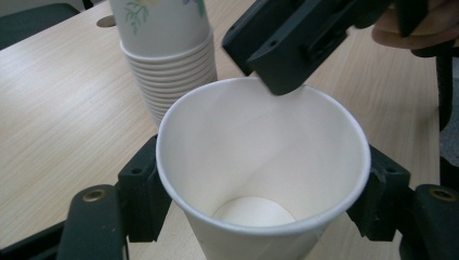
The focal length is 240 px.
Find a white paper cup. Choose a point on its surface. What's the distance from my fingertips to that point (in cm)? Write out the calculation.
Where the fingertips would meet: at (249, 145), depth ≈ 11.4 cm
White paper cup: at (260, 163), depth ≈ 11.4 cm
Ahead = object depth - fingertip depth = 11.4 - 11.4 = 0.0 cm
Right of the fingertips ≈ 0.5 cm
Down from the fingertips ≈ 0.8 cm
Total distance = √(ahead² + right² + down²) = √(0.0² + 0.5² + 0.8²) = 0.9 cm
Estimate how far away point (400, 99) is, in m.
0.27
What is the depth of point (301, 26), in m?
0.09
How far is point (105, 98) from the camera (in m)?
0.29
